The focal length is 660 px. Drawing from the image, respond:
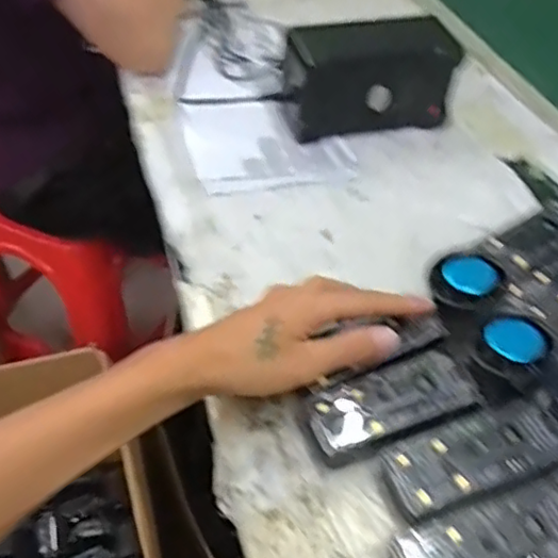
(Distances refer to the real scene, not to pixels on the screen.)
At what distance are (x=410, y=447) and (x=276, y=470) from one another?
85 millimetres

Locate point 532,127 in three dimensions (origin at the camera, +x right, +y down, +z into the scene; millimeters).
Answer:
(253, -151, 687)

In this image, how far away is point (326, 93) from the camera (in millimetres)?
628

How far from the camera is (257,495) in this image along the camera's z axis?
39.8 centimetres

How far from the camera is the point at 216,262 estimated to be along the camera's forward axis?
54.5 cm

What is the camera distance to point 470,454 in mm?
388

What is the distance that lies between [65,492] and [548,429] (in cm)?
80.3

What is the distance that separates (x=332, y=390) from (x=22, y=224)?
749 millimetres

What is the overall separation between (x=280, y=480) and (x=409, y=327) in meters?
0.135

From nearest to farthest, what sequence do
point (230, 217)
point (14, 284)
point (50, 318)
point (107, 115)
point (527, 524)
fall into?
1. point (527, 524)
2. point (230, 217)
3. point (107, 115)
4. point (14, 284)
5. point (50, 318)

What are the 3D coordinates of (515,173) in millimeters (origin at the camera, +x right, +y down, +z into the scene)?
(222, -99, 642)

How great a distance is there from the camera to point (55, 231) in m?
1.017

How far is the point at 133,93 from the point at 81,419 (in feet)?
1.503

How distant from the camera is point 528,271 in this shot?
50.3 cm

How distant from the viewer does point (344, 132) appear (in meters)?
0.656

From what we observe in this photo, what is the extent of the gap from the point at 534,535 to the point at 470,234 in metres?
0.286

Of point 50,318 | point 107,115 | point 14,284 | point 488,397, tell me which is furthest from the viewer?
point 50,318

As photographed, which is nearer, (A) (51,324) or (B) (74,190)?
(B) (74,190)

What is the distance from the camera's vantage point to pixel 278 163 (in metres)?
0.628

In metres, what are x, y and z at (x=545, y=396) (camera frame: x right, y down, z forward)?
(0.162, 0.072, 0.407)

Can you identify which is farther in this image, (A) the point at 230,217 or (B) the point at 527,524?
(A) the point at 230,217

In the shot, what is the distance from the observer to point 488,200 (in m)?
0.609

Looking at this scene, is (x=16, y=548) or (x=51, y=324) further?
(x=51, y=324)
